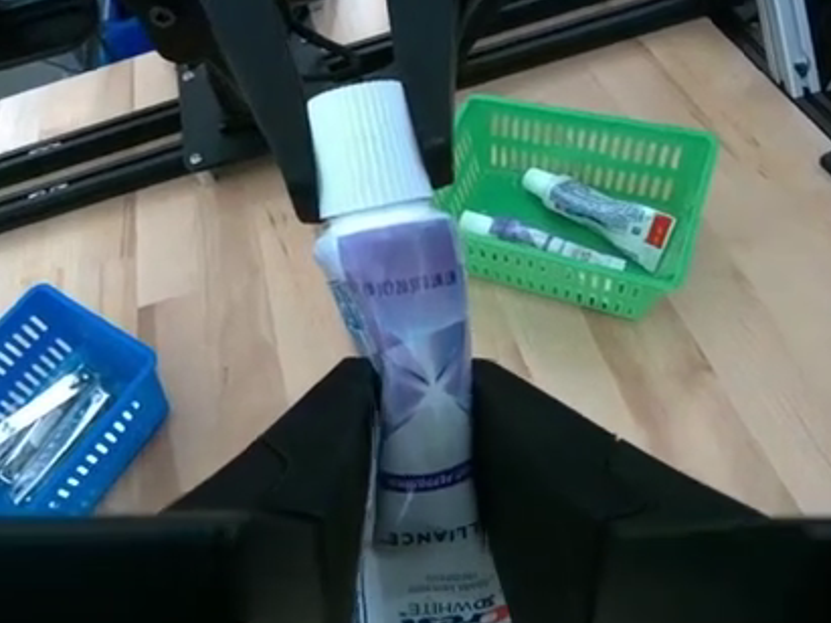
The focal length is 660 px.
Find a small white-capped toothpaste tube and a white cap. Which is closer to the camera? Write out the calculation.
Small white-capped toothpaste tube: at (635, 225), depth ~ 38.0 cm
White cap: at (371, 172), depth ~ 9.0 cm
Compare the depths: 9.0 < 38.0
Answer: white cap
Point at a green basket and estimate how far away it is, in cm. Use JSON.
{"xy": [641, 160], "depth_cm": 39.9}
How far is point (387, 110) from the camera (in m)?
0.09
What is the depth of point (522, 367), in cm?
37.1
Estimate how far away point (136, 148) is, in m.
0.54
